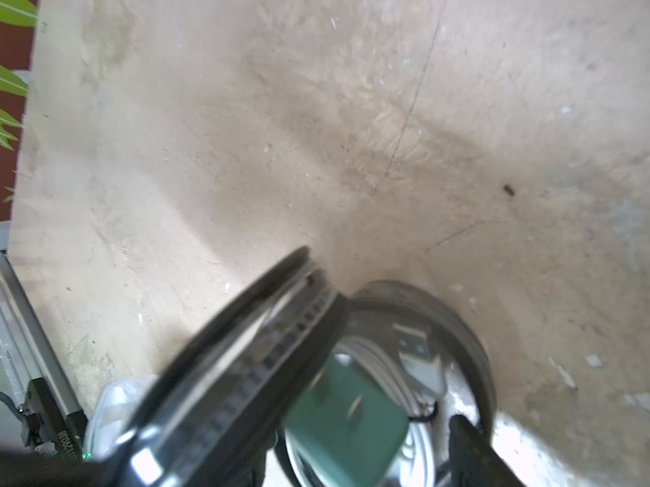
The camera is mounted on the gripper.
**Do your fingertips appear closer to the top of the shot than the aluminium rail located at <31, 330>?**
no

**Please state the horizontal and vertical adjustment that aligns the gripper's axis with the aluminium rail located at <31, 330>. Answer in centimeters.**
37.4 cm left, 12.8 cm down

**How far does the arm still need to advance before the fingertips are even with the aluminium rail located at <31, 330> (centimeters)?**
20.8 cm

